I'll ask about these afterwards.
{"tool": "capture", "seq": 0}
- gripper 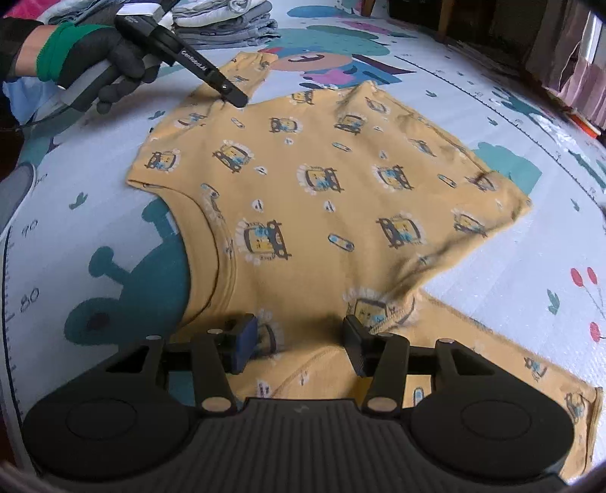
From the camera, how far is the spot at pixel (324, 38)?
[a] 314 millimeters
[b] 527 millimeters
[b]
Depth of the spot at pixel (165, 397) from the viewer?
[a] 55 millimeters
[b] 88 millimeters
[a]
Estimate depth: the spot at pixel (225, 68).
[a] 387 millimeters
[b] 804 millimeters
[a]
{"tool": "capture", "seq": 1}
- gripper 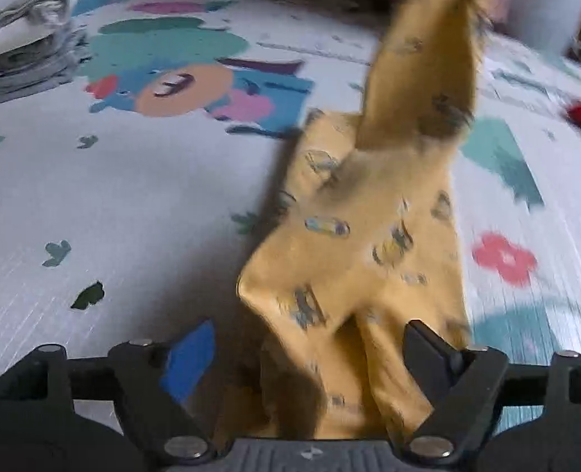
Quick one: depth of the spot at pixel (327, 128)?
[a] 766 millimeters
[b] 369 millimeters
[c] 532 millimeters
[b]
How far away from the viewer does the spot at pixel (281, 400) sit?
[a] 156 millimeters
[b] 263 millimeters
[a]
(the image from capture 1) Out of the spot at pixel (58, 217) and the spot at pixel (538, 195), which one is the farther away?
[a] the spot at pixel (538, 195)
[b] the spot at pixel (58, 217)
[a]
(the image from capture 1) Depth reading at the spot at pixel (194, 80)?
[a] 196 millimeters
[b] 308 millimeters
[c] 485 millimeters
[c]
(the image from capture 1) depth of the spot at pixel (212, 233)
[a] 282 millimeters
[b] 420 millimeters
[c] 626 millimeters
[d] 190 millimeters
[a]
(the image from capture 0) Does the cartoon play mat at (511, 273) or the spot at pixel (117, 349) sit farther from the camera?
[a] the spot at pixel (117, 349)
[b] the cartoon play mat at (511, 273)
[b]
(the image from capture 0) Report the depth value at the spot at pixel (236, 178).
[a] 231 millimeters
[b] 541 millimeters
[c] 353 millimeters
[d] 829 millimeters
[a]
